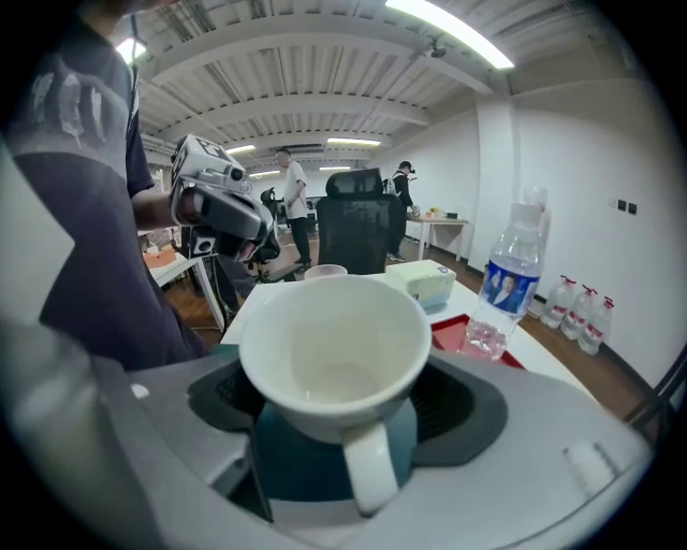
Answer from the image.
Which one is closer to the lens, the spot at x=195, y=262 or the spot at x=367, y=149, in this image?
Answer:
It looks like the spot at x=195, y=262 is nearer.
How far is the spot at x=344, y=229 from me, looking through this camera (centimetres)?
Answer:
Roughly 92.1 cm.
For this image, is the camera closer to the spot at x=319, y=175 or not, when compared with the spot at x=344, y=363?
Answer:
no
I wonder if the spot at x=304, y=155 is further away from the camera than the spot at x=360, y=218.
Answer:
yes
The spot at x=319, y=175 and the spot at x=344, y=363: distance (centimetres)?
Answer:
I get 543.5 cm.
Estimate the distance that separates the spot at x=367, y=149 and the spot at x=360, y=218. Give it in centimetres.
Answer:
The distance is about 508.4 cm.
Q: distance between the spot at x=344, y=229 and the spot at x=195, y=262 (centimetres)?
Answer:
About 106.0 cm.
